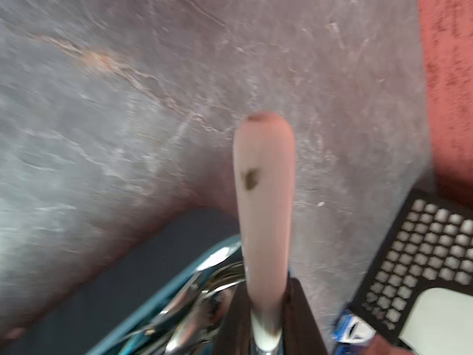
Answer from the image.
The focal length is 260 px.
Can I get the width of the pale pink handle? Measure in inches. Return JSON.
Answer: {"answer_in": 0.5}
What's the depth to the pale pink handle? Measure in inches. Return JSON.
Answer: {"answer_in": 2.3}
